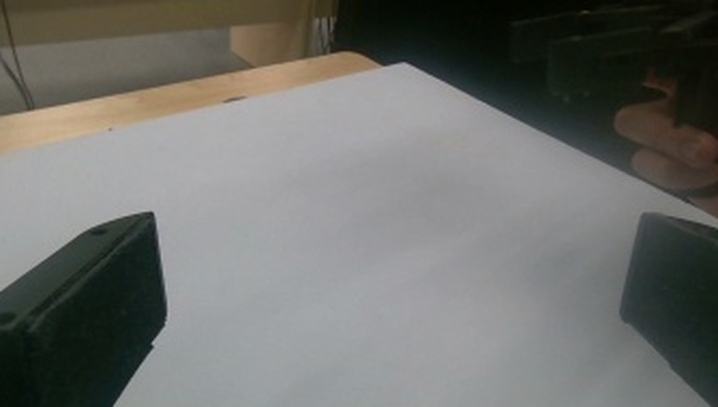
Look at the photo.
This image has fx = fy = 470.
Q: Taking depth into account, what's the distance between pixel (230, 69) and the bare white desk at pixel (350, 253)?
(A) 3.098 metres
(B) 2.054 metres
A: B
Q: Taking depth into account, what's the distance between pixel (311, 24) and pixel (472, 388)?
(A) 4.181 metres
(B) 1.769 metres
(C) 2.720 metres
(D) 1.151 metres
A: B
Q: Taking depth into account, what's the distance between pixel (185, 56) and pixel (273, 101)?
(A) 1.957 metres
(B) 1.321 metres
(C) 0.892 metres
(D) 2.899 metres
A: A
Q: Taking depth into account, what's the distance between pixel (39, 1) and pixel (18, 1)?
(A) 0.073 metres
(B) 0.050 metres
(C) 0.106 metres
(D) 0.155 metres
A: B
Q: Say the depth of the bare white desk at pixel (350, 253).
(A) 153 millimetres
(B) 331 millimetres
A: B
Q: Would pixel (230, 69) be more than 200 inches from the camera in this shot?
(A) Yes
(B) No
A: B
